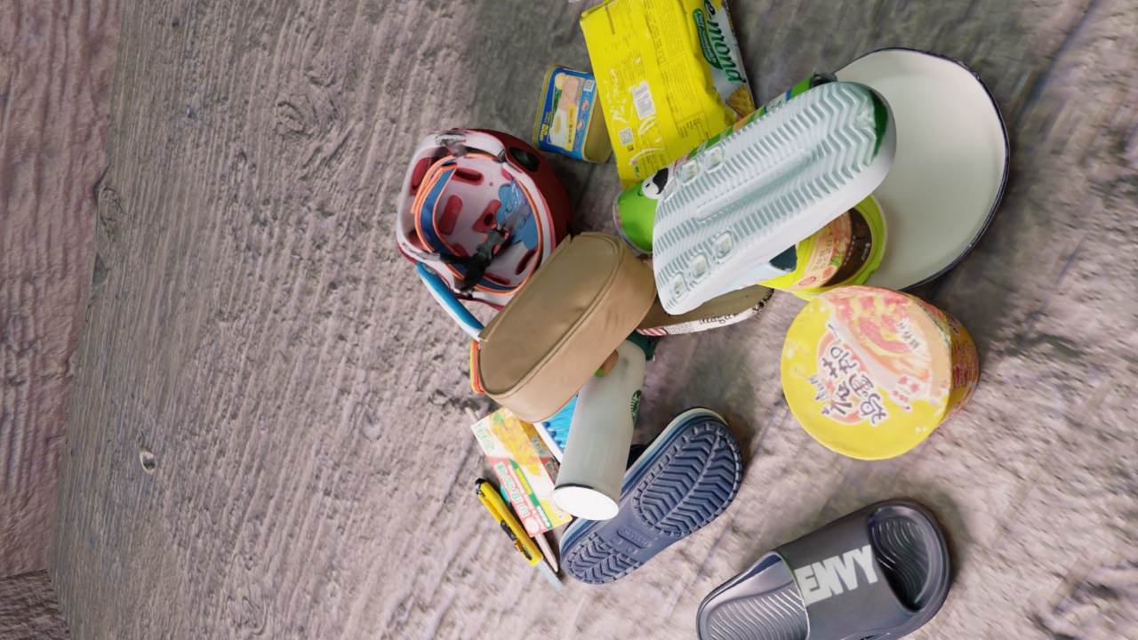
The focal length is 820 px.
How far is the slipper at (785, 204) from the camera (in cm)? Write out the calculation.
Opposite edges: (653, 259), (894, 122)
True span across the view: about 19.7 cm
Apparent span = sqrt((894 - 653)^2 + (259 - 122)^2) = 277 px
Depth = focal length * true span / apparent span = 820 * 19.7 / 277 = 58.3 cm
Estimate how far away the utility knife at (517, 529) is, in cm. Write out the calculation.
Opposite edges: (476, 479), (559, 589)
True span across the view: about 18.0 cm
Apparent span = sqrt((559 - 476)^2 + (589 - 479)^2) = 138 px
Depth = focal length * true span / apparent span = 820 * 18.0 / 138 = 107.0 cm
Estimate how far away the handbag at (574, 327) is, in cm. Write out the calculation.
Opposite edges: (630, 251), (495, 402)
True span across the view: about 20.8 cm
Apparent span = sqrt((630 - 495)^2 + (402 - 251)^2) = 203 px
Depth = focal length * true span / apparent span = 820 * 20.8 / 203 = 84.0 cm
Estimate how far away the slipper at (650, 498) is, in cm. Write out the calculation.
Opposite edges: (574, 578), (730, 428)
True span across the view: about 23.1 cm
Apparent span = sqrt((730 - 574)^2 + (578 - 428)^2) = 216 px
Depth = focal length * true span / apparent span = 820 * 23.1 / 216 = 87.7 cm
